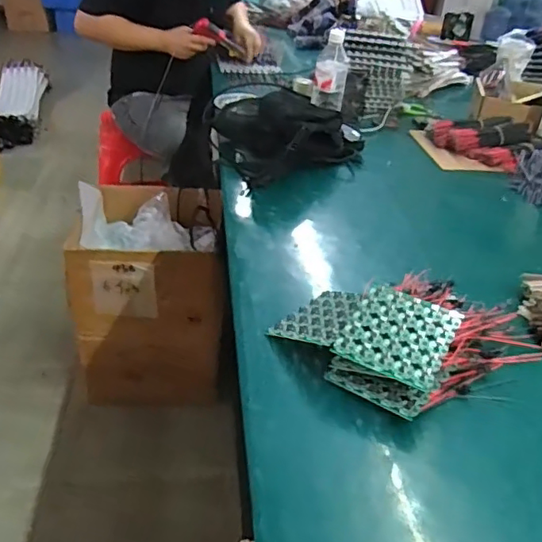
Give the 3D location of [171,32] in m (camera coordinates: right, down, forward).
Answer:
(-0.319, -0.766, 1.838)

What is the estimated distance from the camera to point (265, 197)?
42.58 inches

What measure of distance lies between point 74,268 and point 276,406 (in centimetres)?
92.1

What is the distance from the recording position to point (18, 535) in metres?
1.280

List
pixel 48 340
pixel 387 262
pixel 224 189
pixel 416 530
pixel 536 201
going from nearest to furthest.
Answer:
1. pixel 416 530
2. pixel 387 262
3. pixel 224 189
4. pixel 536 201
5. pixel 48 340

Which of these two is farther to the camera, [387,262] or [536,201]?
[536,201]

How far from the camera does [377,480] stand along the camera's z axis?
0.526m

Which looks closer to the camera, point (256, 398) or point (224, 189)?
point (256, 398)

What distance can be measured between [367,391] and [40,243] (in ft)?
7.311

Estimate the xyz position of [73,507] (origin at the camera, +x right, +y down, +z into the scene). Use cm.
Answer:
(-43.5, 52.1, 125.8)

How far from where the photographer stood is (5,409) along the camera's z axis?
64.38 inches

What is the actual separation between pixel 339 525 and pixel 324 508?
0.064 feet

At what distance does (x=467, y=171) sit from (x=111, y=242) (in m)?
0.923

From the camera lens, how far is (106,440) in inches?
53.90

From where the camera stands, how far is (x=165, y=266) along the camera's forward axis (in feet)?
4.601

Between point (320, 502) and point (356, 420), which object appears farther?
point (356, 420)

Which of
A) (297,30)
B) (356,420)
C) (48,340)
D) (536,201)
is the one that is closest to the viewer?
(356,420)

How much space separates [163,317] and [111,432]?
0.305 metres

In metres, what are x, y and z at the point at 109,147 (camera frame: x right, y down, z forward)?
(-0.614, -0.469, 2.178)

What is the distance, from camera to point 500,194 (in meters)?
1.166

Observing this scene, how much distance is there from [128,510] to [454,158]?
1099mm

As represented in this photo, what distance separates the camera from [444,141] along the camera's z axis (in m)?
1.387

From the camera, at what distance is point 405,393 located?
2.024 feet
